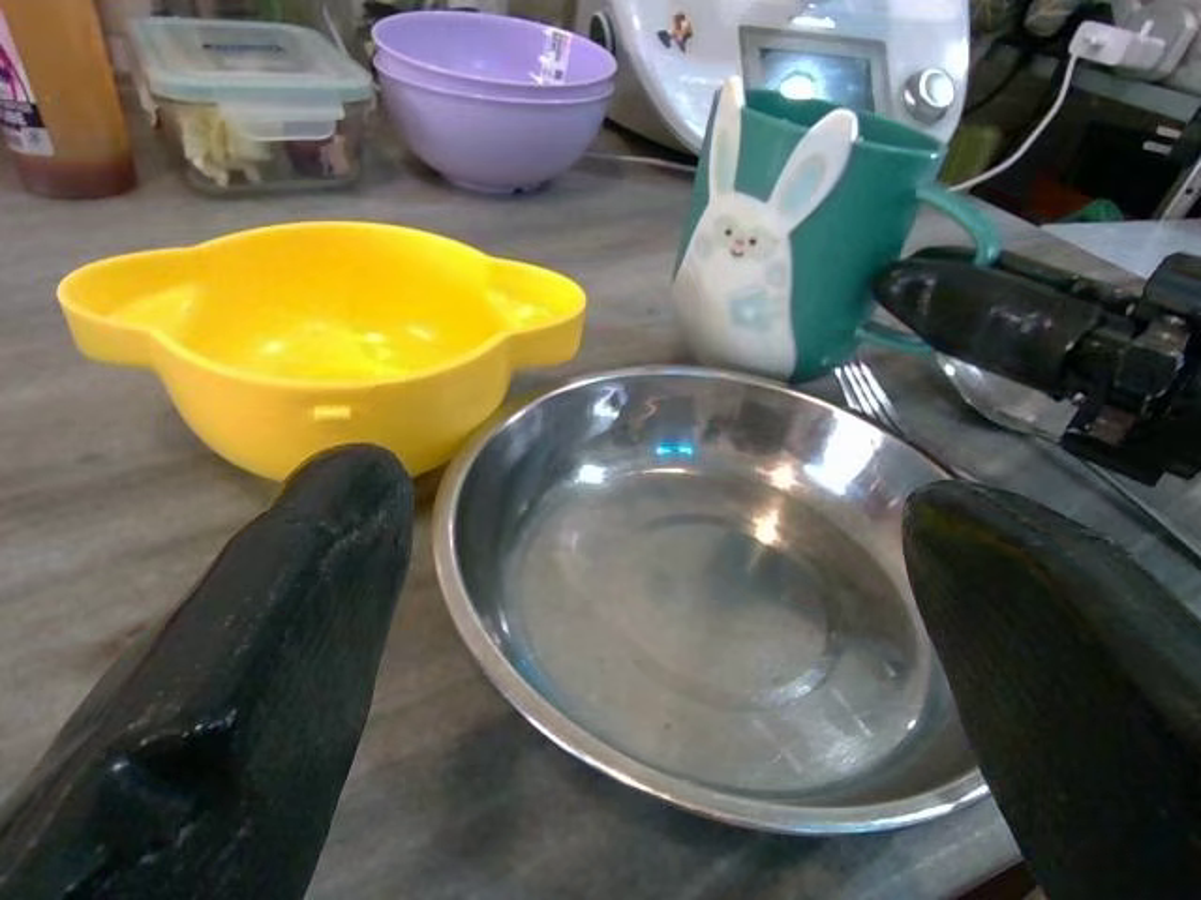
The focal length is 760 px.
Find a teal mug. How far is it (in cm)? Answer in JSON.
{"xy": [811, 188], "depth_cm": 22.9}
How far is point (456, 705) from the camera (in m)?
0.177
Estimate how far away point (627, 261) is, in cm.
40.3
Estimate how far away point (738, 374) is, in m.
0.256
